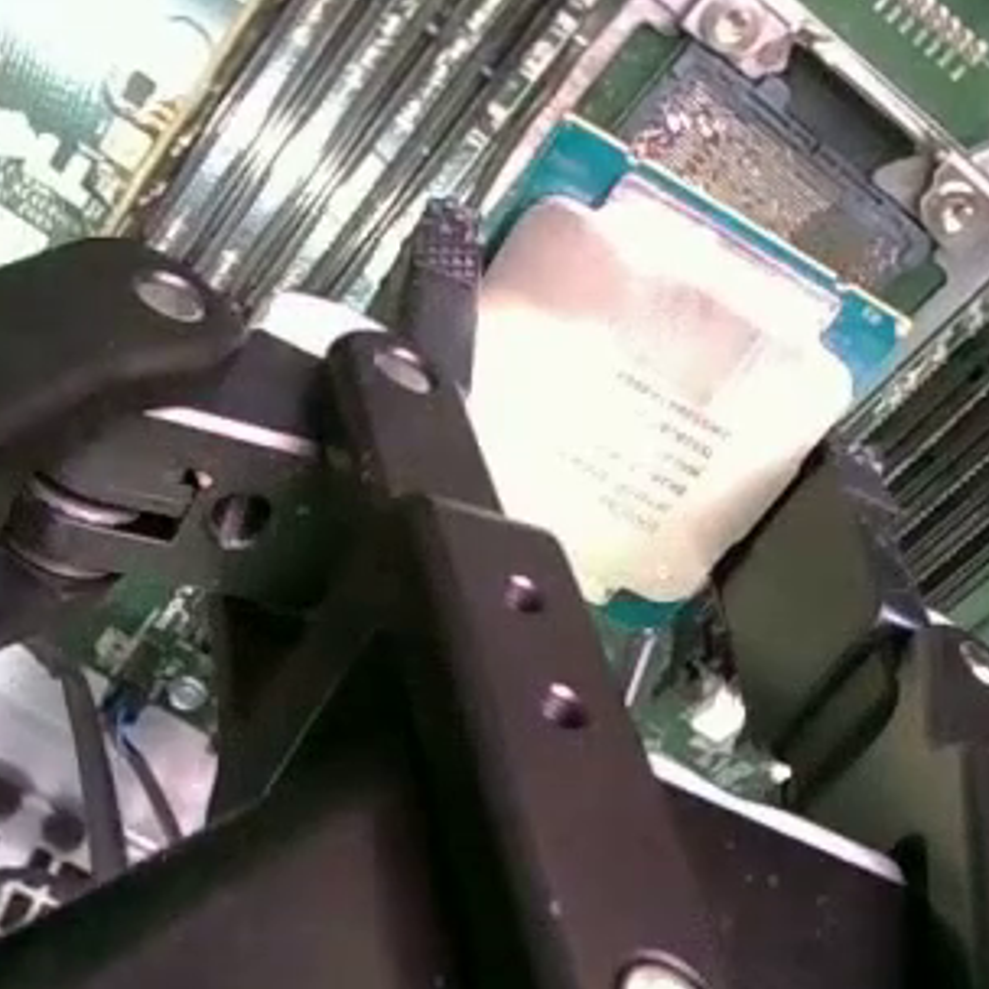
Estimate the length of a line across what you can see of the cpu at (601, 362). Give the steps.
True size: about 4.2 cm
Edges: (478, 283), (787, 481)
Apparent size = sqrt((787 - 478)^2 + (481 - 283)^2) = 367 px
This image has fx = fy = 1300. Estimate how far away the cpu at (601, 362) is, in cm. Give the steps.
Depth = focal length * true size / apparent size = 1300 * 4.2 / 367 = 14.9 cm
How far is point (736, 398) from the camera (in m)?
0.14
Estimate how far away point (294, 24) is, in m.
0.19
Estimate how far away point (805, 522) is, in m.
0.14
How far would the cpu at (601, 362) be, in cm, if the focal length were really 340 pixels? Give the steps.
Depth = focal length * true size / apparent size = 340 * 4.2 / 367 = 3.9 cm
